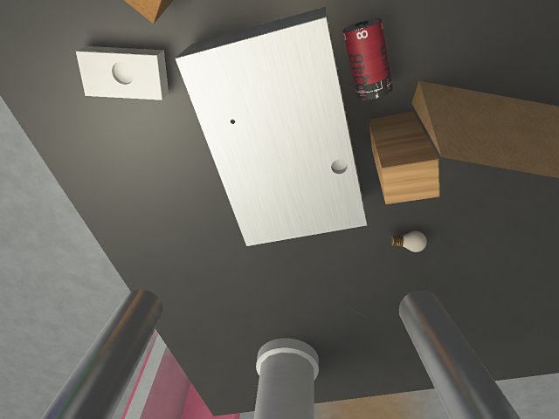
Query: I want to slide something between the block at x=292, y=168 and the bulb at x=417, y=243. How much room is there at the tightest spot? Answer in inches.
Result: 2.2 inches
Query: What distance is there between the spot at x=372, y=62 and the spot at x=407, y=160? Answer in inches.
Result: 3.7 inches
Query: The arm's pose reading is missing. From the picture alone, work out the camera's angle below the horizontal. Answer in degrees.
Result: 57 deg
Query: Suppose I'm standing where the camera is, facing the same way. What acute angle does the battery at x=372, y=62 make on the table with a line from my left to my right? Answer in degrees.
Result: 73 deg
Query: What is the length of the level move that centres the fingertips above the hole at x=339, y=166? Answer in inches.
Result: 3.5 inches
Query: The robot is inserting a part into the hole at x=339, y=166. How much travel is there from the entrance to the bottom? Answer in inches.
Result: 0.3 inches
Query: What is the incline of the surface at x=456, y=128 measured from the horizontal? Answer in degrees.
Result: 80 deg
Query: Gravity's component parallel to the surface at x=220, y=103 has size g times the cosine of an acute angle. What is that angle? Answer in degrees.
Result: 90 deg
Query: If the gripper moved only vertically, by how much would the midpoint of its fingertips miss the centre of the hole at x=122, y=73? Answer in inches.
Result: 6.6 inches
